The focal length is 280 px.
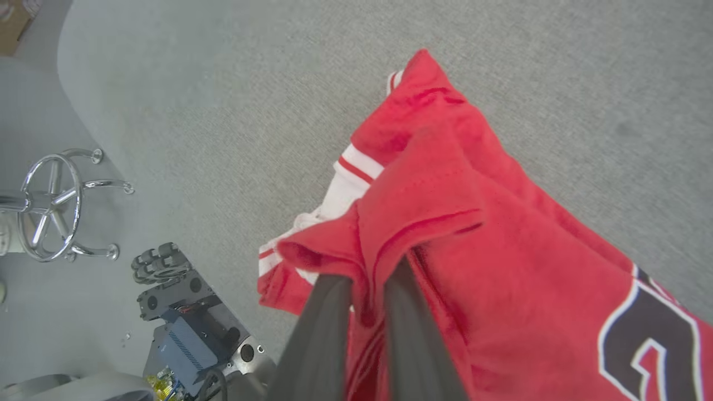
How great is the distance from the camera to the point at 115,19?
0.27 metres

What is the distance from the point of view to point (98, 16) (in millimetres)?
283

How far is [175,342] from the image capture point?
47.4cm

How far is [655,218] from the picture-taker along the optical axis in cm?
12.8

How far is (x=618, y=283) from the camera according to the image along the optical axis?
122 millimetres

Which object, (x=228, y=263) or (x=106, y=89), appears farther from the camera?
(x=106, y=89)

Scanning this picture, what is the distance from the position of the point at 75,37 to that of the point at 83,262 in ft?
2.84

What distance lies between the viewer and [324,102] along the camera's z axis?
0.18m

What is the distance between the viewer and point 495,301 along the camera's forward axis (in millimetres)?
113

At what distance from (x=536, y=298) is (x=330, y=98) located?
0.16m

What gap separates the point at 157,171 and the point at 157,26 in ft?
0.45

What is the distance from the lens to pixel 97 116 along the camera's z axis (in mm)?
272

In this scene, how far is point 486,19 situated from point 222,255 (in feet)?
0.80

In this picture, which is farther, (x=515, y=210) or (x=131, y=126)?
(x=131, y=126)

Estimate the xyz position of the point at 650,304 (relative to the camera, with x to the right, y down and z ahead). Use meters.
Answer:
(0.138, 0.050, 0.122)

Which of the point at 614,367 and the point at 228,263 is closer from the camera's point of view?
the point at 614,367

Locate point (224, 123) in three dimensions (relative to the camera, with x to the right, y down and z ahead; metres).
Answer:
(-0.104, -0.059, 0.213)

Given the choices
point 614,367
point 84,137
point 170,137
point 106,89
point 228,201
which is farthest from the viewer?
point 84,137

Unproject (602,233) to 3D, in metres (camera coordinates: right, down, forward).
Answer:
(0.123, 0.017, 0.134)

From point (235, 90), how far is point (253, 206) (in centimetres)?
9.2

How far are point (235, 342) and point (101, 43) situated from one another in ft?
1.57

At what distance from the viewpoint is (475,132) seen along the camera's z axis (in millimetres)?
139

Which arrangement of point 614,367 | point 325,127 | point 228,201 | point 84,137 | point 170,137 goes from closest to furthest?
point 614,367 → point 325,127 → point 228,201 → point 170,137 → point 84,137
